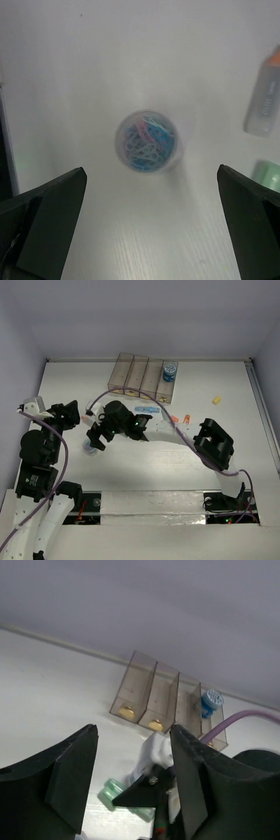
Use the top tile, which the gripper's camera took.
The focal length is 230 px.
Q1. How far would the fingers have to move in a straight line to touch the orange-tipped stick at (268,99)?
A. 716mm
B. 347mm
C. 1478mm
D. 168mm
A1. D

